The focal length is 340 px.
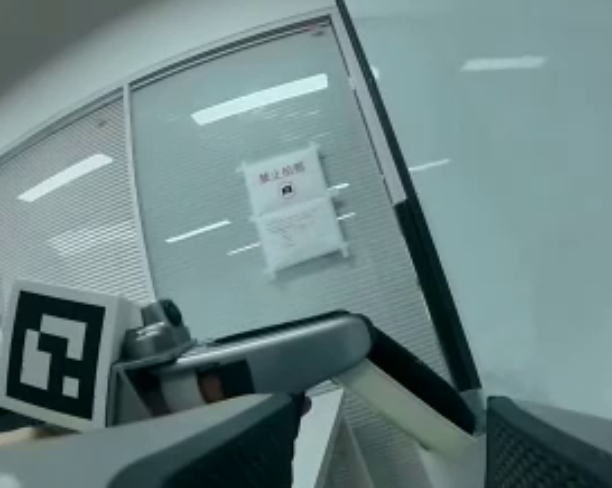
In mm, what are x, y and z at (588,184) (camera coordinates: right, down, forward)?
(89, -20, 83)

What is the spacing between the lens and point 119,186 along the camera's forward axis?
1523 mm

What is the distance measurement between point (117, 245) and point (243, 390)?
61.68 inches

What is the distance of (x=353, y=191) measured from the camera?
1309mm

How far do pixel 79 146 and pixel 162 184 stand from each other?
23.47 inches

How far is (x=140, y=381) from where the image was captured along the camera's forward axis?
0.15 meters

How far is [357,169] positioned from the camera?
1.32 m

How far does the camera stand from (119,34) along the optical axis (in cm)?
166.0

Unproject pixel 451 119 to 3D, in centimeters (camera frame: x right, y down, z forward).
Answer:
(7.8, -6.9, 16.7)

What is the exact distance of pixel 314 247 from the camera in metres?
1.30

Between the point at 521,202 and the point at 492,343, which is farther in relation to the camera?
the point at 492,343

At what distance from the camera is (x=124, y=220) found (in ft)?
4.91

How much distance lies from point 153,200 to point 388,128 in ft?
4.59

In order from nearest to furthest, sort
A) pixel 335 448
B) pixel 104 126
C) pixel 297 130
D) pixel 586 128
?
pixel 586 128 → pixel 335 448 → pixel 297 130 → pixel 104 126

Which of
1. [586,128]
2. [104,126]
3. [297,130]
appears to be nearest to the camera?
[586,128]

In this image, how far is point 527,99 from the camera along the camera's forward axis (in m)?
0.10

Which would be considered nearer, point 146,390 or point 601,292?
point 601,292

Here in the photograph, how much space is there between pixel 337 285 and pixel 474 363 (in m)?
1.04

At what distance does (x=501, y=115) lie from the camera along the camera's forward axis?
0.397 feet

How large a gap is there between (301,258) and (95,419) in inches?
46.31

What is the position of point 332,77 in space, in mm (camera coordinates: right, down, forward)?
(95, -726, 1390)

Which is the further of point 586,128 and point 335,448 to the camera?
point 335,448

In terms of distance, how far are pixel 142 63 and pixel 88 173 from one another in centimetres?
59.8
